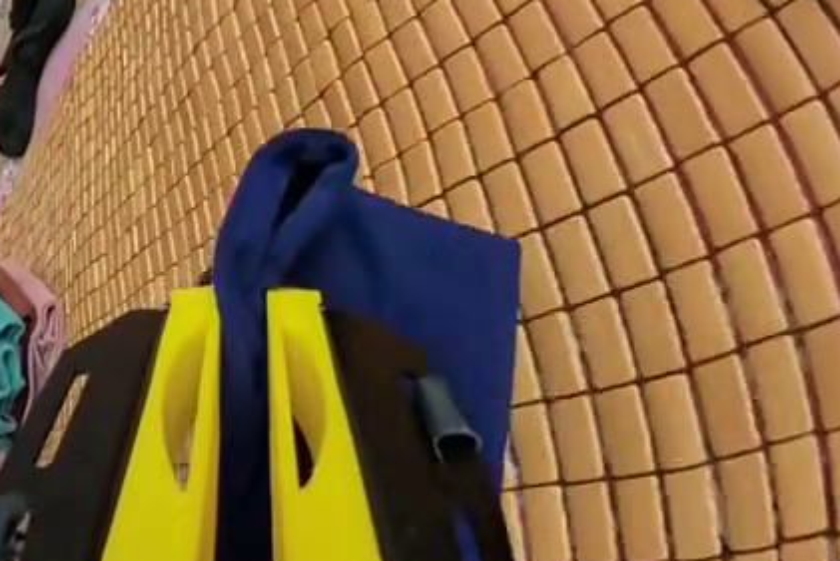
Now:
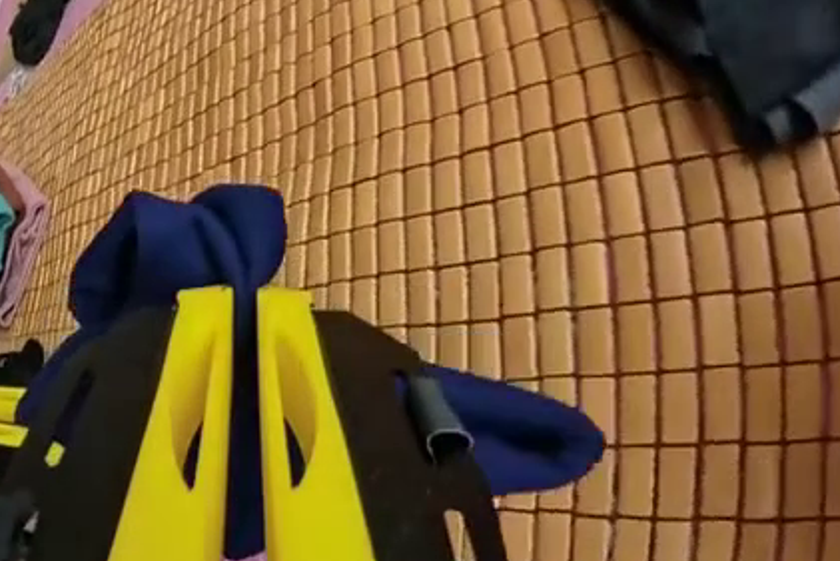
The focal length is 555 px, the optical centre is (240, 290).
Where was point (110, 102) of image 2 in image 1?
[98, 176]
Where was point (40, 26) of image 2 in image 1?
[17, 114]
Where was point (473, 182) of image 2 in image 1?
[589, 169]
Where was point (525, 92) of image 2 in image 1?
[619, 25]
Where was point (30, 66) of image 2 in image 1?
[18, 158]
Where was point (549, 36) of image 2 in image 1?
out of view
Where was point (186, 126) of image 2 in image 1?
[183, 184]
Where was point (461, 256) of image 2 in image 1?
[604, 283]
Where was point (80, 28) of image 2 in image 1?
[55, 105]
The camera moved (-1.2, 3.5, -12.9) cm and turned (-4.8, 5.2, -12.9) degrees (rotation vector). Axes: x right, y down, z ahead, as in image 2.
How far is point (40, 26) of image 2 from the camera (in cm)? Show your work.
Same point in image 1: (17, 114)
Lens distortion: too large to triangulate
Depth by eye ≈ 114.4 cm
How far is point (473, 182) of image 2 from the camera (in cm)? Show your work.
Same point in image 1: (589, 169)
Lens distortion: too large to triangulate
Depth by eye ≈ 36.3 cm
